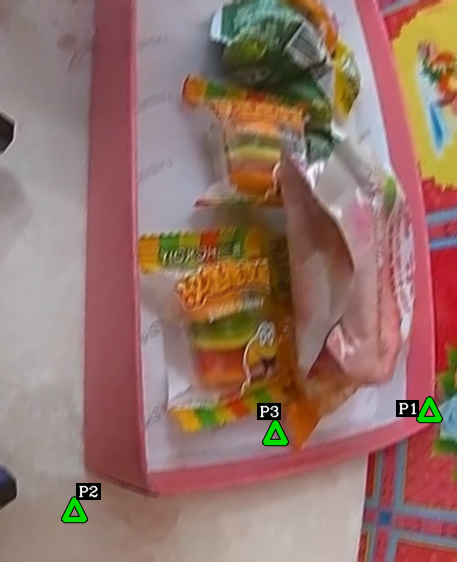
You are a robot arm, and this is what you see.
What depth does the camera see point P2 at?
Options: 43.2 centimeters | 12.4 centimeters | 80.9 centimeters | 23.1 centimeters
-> 12.4 centimeters
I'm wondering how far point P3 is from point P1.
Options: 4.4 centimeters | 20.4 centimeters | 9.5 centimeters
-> 9.5 centimeters
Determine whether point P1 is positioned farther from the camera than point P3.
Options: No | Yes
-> Yes
